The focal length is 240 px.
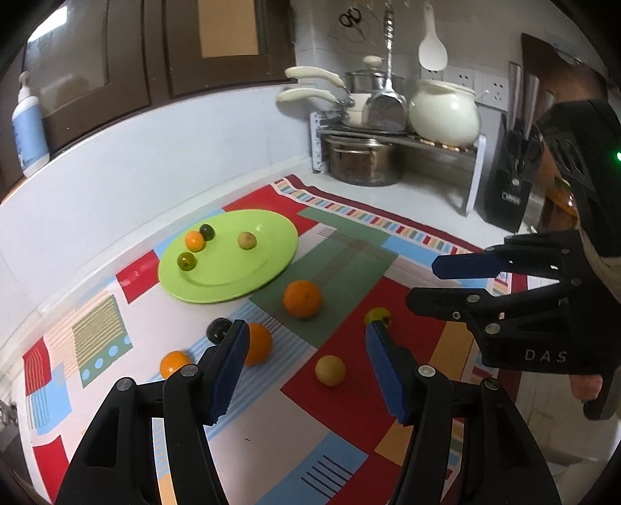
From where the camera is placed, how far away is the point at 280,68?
46.4 centimetres

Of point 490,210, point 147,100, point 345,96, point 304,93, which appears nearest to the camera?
point 147,100

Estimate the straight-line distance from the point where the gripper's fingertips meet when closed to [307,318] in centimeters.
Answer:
12.8

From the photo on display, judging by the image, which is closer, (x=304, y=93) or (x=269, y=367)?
(x=269, y=367)

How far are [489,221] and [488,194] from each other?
6.5cm

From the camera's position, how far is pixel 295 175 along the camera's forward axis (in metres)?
0.538

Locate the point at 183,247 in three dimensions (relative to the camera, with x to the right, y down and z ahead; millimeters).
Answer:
(-205, -26, 357)

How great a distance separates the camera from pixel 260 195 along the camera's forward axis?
0.483m

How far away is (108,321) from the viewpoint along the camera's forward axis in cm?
25.6

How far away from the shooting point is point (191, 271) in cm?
32.4

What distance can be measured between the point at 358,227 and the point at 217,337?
0.280 meters

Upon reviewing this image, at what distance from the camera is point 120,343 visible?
0.752 ft

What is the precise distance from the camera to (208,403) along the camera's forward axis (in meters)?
0.061

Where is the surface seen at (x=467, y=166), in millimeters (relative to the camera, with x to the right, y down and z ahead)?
(427, -260, 495)

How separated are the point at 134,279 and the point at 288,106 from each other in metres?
0.486

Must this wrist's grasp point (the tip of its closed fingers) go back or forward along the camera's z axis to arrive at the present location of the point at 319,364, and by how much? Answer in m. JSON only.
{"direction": "forward", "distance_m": 0.060}

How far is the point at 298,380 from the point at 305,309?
0.235ft

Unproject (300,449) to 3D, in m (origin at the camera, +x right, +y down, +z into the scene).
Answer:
(-0.005, 0.150, 0.150)

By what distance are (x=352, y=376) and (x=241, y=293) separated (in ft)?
0.495

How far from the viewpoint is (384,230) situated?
0.380 metres

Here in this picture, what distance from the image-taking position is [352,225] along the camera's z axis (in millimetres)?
394

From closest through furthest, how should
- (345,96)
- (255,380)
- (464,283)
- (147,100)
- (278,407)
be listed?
1. (278,407)
2. (255,380)
3. (464,283)
4. (147,100)
5. (345,96)

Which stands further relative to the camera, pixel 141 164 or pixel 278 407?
pixel 141 164

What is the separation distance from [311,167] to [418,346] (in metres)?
0.520

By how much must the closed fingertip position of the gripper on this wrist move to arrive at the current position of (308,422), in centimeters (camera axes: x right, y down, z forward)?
(0.1, 9.9, 3.8)

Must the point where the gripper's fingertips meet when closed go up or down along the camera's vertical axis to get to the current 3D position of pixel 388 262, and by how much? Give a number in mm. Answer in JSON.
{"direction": "up", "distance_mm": 36}

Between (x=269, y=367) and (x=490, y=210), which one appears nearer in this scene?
(x=269, y=367)
